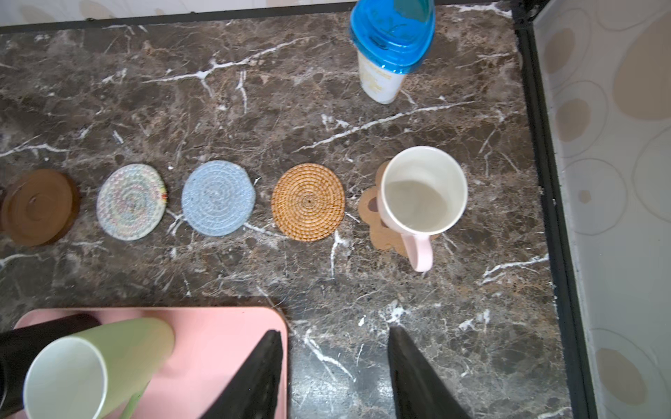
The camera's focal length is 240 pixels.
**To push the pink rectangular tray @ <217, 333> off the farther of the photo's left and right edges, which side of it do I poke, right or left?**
left

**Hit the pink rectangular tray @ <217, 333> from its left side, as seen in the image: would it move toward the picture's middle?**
yes

